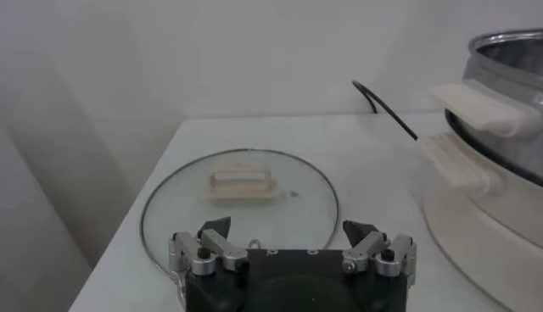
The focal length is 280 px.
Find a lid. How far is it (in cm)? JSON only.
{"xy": [259, 186], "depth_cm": 37.7}
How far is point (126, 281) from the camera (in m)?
0.313
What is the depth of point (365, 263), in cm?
14.6
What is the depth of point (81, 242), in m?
0.859
